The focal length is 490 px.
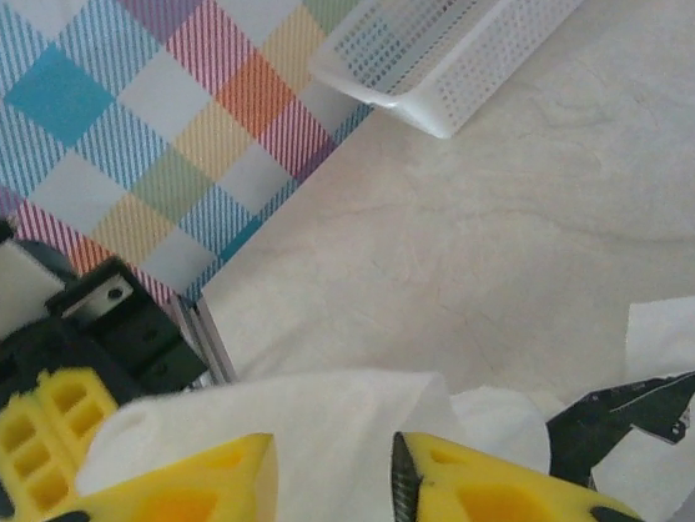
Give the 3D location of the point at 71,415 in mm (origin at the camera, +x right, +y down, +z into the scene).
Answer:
(-90, 50, 154)

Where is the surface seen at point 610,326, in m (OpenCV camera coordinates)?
(0.196, 0.049, 0.371)

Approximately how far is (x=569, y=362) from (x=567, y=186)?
0.172 meters

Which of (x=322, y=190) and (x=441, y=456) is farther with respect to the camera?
(x=322, y=190)

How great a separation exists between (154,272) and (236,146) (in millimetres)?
228

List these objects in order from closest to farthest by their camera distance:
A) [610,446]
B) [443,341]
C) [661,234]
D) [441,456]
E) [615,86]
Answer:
[441,456]
[610,446]
[661,234]
[443,341]
[615,86]

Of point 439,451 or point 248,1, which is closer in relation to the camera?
point 439,451

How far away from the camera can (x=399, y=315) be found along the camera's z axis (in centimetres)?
48.9

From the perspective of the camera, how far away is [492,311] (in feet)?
1.422

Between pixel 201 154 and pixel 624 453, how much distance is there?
60.4 cm

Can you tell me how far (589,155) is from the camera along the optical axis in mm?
463

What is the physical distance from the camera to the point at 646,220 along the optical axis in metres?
0.399

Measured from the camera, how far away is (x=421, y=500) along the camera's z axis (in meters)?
0.068

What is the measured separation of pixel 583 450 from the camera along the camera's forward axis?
0.300 m

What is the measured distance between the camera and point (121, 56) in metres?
0.587

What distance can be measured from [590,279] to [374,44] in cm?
46.6

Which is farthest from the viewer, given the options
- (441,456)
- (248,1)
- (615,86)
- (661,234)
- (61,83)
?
(248,1)

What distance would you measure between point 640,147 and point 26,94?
0.648 meters

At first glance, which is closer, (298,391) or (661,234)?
(298,391)

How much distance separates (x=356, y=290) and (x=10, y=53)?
46.7cm

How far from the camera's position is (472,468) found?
7.4cm

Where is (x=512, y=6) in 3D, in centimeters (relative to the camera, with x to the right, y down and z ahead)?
(16.3, -25.2, 49.8)

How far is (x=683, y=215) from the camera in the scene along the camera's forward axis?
1.264 ft
